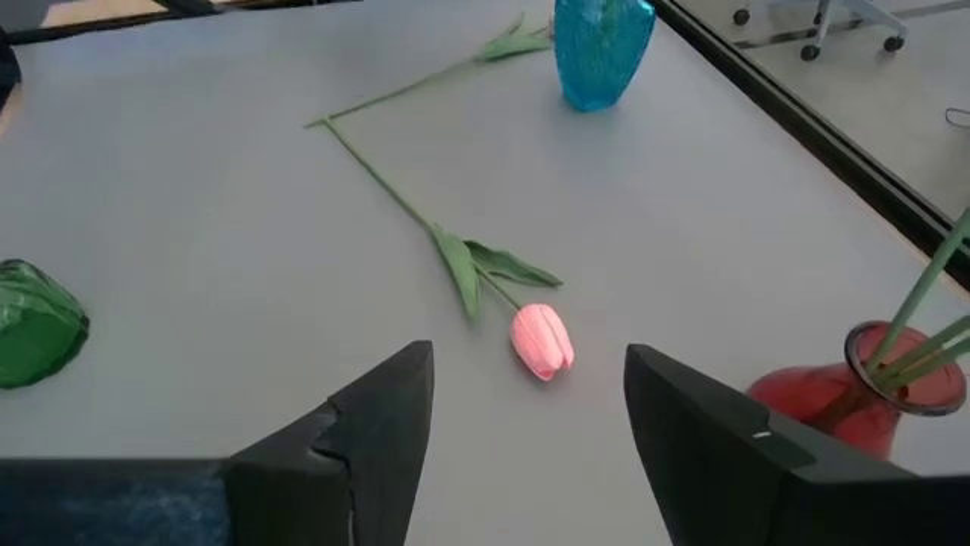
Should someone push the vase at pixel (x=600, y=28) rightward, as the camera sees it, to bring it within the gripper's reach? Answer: no
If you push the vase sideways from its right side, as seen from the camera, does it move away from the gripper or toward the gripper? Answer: toward the gripper
